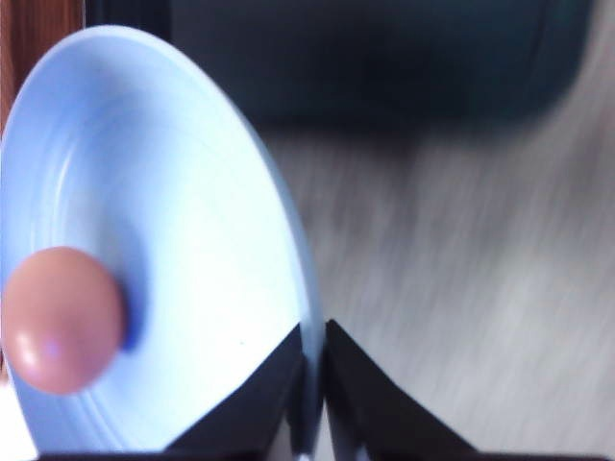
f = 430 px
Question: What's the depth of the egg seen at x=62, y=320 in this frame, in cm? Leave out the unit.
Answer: 16.0

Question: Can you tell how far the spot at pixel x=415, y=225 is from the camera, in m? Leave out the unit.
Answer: 0.174

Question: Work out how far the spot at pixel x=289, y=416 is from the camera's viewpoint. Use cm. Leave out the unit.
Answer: 7.9

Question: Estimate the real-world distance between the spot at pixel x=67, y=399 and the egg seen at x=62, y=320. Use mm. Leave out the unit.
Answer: 53

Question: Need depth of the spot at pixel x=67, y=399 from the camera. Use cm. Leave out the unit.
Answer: 19.1

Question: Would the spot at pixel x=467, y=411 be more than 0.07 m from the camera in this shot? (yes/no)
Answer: Yes

